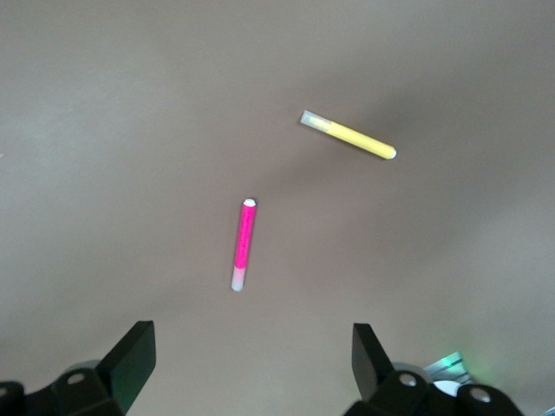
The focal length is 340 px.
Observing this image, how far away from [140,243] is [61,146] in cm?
14.6

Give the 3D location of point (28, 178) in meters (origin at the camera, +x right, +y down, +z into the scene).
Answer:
(-0.294, -0.036, 0.389)

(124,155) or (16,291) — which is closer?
(124,155)

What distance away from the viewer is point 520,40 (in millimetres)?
413

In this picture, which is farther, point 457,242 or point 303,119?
point 457,242

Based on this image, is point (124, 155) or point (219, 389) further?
point (219, 389)

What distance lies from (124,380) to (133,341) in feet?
0.045

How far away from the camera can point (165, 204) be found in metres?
0.422

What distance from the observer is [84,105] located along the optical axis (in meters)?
0.370

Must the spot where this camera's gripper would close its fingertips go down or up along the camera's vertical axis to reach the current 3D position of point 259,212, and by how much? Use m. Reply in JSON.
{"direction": "up", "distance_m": 0.055}

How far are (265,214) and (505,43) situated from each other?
0.367m

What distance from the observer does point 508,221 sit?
0.506 m

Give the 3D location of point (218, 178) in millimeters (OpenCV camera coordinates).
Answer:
(-76, -38, 421)

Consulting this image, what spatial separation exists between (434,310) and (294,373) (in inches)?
9.94

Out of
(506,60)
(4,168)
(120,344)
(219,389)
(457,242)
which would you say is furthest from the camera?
(219,389)

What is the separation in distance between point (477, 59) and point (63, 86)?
19.16 inches

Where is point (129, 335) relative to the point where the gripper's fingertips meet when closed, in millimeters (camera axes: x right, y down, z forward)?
(-49, -9, -32)

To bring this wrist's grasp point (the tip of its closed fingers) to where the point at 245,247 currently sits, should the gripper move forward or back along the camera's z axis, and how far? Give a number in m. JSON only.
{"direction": "forward", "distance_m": 0.289}

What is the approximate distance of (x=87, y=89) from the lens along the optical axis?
0.365 meters

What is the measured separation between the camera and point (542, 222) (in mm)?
515

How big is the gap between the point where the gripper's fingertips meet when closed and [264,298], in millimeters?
335

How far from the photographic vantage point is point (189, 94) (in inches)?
15.03

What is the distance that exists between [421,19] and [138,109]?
0.345 meters

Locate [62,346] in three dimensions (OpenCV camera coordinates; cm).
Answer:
(-30.7, 19.4, 47.1)

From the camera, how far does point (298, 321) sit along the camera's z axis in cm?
51.4

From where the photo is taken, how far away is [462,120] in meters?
0.439

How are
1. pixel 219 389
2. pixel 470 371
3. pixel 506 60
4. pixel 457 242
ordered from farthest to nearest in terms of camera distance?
pixel 470 371 → pixel 219 389 → pixel 457 242 → pixel 506 60
